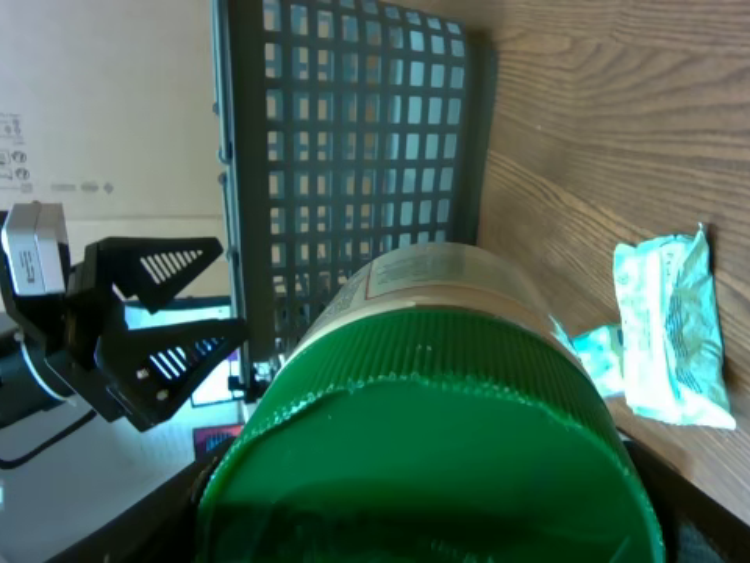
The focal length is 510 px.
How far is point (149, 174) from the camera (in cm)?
132.5
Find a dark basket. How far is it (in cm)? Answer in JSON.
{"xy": [355, 80], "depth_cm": 46.8}
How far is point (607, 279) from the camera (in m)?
0.414
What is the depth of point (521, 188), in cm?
52.1
